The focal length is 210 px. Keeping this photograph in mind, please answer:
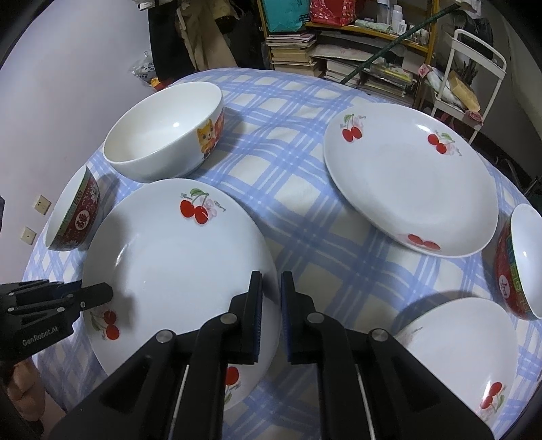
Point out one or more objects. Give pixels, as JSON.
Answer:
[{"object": "white rack", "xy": [474, 68]}, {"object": "red-patterned bowl", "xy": [522, 264]}]

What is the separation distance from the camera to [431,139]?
0.18 m

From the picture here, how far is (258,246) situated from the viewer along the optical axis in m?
0.13

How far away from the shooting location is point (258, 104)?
0.782ft

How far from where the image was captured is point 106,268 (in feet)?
0.49

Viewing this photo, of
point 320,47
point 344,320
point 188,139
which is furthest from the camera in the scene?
point 320,47

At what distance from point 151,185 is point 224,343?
14.3 cm

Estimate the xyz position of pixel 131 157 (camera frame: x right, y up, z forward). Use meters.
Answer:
(-0.158, 0.077, 0.191)

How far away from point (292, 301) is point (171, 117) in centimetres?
24.1

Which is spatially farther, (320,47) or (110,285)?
(320,47)

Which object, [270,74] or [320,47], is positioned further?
[320,47]

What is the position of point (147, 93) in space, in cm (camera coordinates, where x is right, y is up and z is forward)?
(-68.4, 73.0, 84.7)

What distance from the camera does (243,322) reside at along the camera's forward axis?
0.258ft

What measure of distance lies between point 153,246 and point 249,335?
0.14m

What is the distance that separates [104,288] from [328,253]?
19.3cm

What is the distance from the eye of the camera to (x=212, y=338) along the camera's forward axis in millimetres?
65

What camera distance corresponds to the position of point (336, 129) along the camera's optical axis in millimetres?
180

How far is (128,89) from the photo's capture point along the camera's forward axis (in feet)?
2.42
